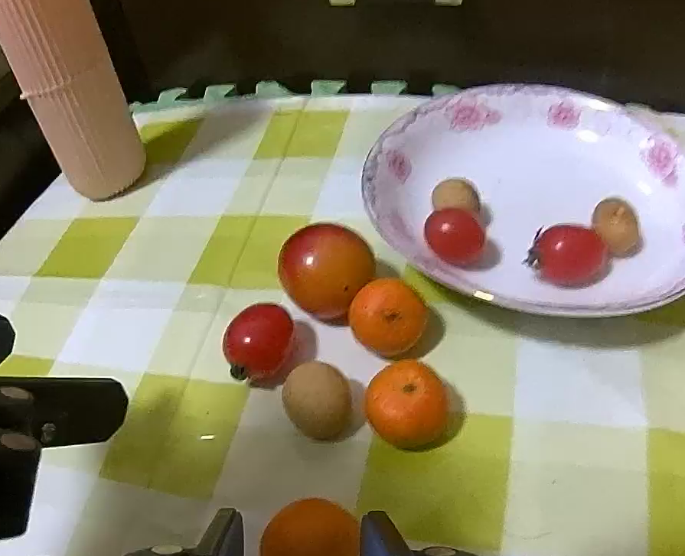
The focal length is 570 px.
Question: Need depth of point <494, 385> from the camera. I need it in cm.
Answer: approx. 22.9 centimeters

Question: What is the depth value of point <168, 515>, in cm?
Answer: approx. 20.4 centimeters

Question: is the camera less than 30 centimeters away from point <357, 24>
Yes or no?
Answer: no

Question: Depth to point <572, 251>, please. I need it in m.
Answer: approx. 0.238 meters

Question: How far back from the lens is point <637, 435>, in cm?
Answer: approx. 20.1 centimeters

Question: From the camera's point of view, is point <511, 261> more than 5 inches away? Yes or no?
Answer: yes

